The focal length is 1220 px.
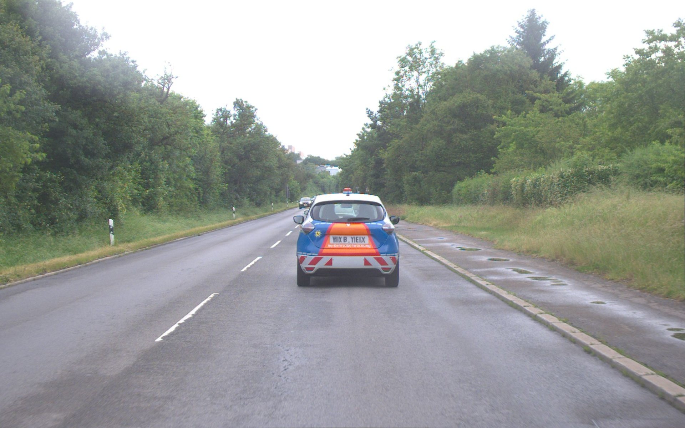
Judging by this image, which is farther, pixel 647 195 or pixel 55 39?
pixel 55 39

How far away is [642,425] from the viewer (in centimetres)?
831

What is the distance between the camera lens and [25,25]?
131ft

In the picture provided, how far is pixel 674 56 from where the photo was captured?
54.0m

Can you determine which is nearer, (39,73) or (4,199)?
(4,199)

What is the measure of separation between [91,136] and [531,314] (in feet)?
100

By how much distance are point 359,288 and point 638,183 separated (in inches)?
967

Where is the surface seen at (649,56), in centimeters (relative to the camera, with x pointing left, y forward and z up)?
(-1317, 5196, 647)

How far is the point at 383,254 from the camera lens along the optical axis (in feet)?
62.9

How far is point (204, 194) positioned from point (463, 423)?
2747 inches

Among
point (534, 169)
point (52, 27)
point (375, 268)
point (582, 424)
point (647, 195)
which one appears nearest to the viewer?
point (582, 424)

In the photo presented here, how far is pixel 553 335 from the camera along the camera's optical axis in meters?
13.5

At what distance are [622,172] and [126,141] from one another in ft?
62.0

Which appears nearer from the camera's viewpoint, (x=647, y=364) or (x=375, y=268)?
(x=647, y=364)

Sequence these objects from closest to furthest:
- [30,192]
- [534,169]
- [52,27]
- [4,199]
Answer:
[4,199] → [30,192] → [52,27] → [534,169]

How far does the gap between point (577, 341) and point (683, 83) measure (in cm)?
3907

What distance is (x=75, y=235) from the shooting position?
142 feet

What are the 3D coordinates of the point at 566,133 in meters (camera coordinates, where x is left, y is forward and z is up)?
(-11.03, 59.55, 3.66)

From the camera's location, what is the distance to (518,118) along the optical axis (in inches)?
2629

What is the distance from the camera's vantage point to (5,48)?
123 ft

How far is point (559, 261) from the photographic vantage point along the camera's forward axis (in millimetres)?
24947

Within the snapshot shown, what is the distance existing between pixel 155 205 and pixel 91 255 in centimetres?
3334

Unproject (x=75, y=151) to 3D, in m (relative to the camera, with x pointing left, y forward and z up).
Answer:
(9.48, 43.82, 2.06)
